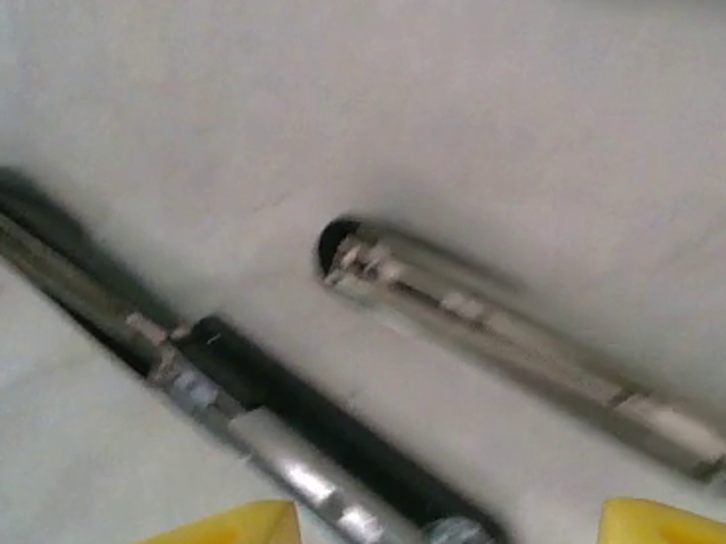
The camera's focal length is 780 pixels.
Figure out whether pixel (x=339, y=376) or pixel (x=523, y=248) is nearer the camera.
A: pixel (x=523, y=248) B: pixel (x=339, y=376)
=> A
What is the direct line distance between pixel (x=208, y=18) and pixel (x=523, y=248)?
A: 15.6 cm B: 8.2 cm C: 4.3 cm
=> A
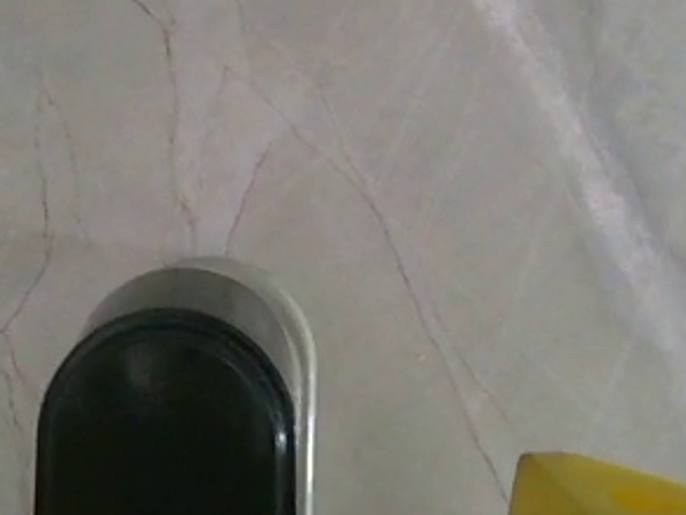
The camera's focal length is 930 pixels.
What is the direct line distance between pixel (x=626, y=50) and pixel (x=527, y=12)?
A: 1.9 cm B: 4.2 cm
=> A
